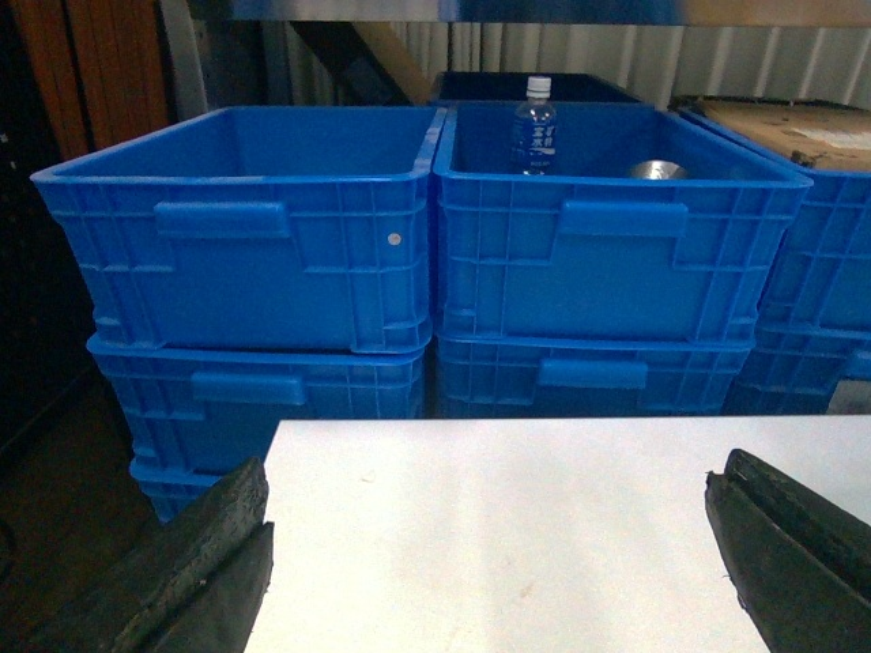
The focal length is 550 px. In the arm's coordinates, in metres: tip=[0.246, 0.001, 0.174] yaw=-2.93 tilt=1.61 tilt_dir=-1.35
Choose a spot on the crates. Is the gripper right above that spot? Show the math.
Crates: pixel (259, 231)
Going straight down, the gripper lands: below the image
Error right in the image ≈ -0.153 m
Error up in the image ≈ 0.337 m
Image right, in the arm's axes = (cos(yaw), sin(yaw)) = (cos(-2.93), sin(-2.93)) = (-0.978, -0.210)
Image up, in the arm's axes = (-sin(yaw), cos(yaw)) = (0.210, -0.978)
Move = error right × image right + error up × image up = -0.153 × (-0.978, -0.210) + 0.337 × (0.210, -0.978) = (0.220, -0.297) m
Target = tip + move = (0.246, 0.001) + (0.220, -0.297) = (0.466, -0.296) m
Distance to move = √(0.220² + (-0.297)²) = 0.370 m
Lined up (within 0.02 m)? 0.370 ≥ 0.02, so no
